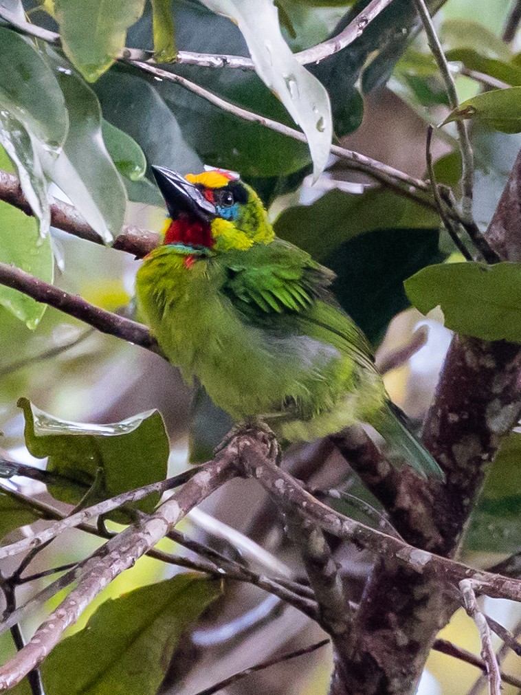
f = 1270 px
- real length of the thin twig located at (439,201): 6 cm.
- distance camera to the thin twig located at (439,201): 53 cm.
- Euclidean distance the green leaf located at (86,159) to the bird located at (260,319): 19 cm.
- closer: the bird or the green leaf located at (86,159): The green leaf.
